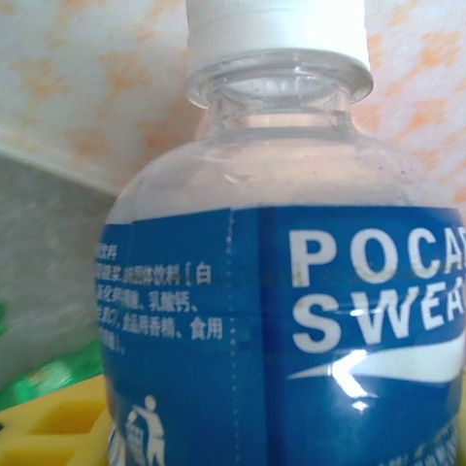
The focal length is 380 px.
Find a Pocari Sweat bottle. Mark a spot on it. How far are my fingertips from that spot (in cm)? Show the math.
Where the fingertips would meet: pixel (292, 375), depth: about 9.4 cm
Pocari Sweat bottle: pixel (282, 271), depth: about 4.9 cm
Forward = object depth - fingertip depth = 4.9 - 9.4 = -4.5 cm
Right of the fingertips: about -0.2 cm
Down from the fingertips: about -3.0 cm
Total distance = sqrt(forward^2 + right^2 + down^2) = sqrt((-4.5)^2 + (-0.2)^2 + (-3.0)^2) = 5.4 cm
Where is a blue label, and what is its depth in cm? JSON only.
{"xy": [274, 335], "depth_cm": 4.8}
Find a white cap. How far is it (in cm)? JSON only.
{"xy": [226, 28], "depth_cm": 6.8}
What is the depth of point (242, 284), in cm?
4.9
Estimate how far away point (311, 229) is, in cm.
5.0
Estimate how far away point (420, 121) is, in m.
0.547
